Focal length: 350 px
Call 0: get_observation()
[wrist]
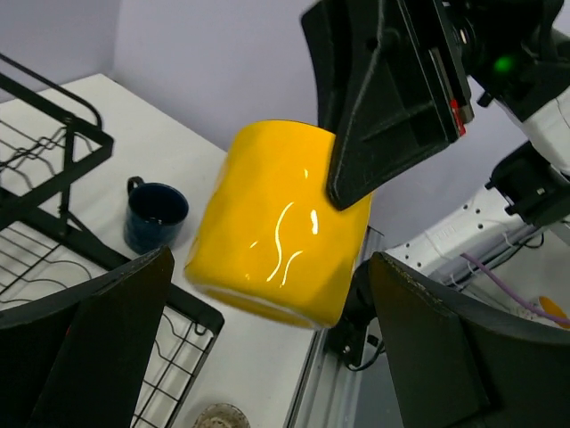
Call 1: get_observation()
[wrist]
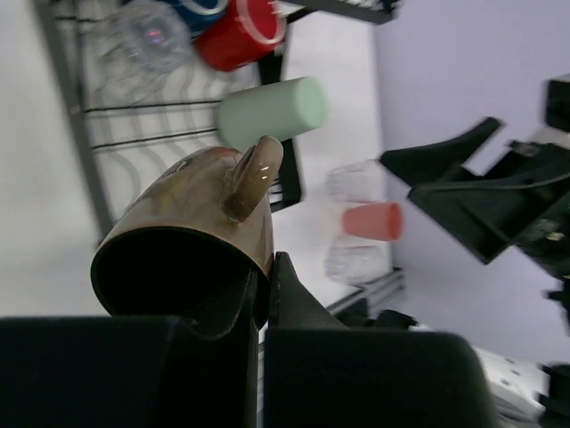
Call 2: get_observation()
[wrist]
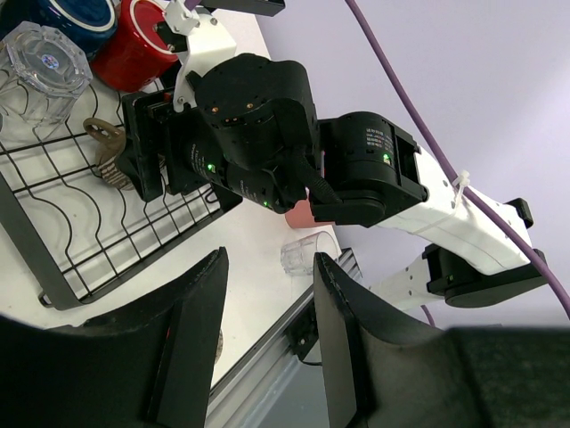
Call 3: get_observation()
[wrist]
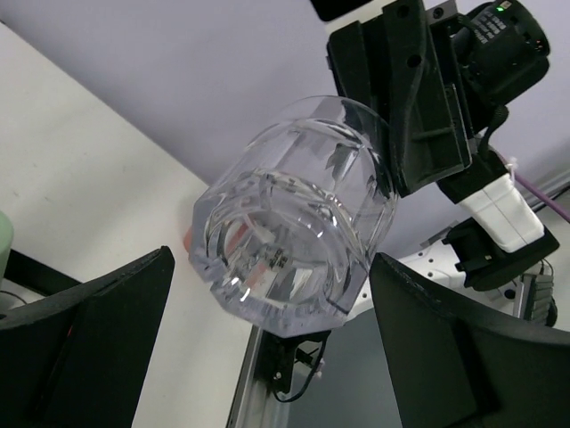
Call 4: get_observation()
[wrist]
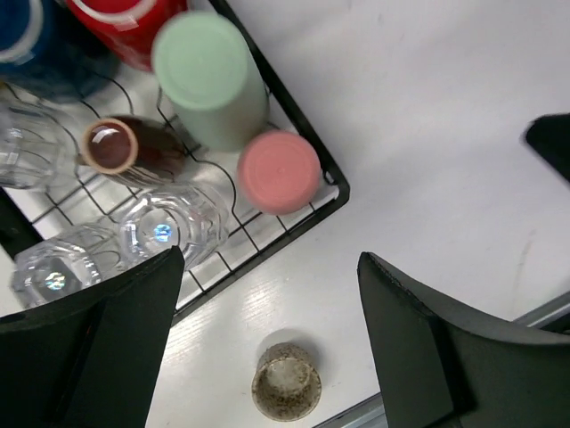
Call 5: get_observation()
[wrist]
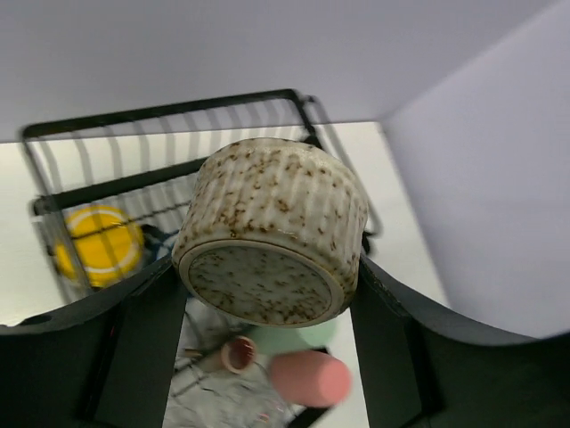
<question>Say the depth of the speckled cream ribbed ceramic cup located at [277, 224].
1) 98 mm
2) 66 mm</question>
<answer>1</answer>
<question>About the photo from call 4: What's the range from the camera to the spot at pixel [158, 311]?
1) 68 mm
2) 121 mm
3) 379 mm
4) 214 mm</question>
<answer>2</answer>
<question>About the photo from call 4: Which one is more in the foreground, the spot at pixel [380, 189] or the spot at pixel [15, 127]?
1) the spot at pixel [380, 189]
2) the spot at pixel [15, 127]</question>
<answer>2</answer>
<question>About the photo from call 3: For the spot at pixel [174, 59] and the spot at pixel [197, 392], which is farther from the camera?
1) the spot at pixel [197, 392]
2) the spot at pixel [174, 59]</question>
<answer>2</answer>
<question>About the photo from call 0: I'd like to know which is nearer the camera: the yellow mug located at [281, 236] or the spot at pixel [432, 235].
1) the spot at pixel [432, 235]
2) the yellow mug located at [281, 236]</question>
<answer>2</answer>
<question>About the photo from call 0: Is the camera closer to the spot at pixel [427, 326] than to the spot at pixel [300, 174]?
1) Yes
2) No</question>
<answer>1</answer>
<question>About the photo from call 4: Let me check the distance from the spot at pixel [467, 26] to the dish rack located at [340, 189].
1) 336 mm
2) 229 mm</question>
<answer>2</answer>
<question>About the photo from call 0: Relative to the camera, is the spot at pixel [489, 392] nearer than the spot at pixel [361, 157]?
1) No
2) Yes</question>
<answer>2</answer>
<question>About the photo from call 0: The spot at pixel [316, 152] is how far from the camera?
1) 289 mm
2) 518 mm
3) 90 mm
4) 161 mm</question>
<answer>4</answer>
